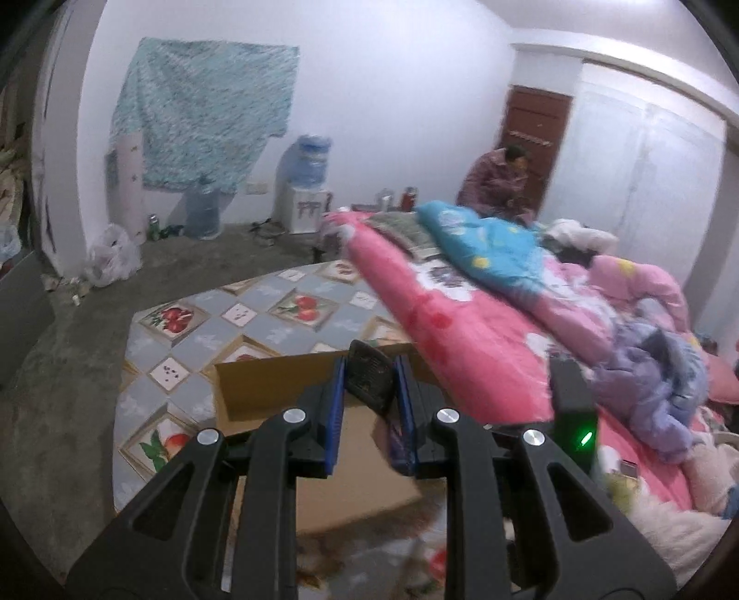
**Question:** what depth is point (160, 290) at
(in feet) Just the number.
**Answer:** 4.1

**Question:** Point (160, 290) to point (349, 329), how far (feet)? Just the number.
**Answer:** 4.3

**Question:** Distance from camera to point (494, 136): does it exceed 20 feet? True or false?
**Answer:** false

